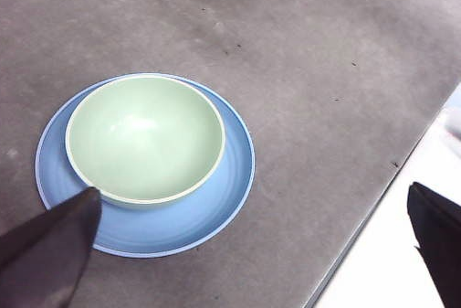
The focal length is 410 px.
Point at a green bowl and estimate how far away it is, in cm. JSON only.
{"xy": [144, 139], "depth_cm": 42.5}
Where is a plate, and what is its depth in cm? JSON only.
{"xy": [169, 228], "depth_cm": 37.4}
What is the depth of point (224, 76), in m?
0.514
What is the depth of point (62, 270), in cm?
10.2
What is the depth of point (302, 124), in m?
0.494
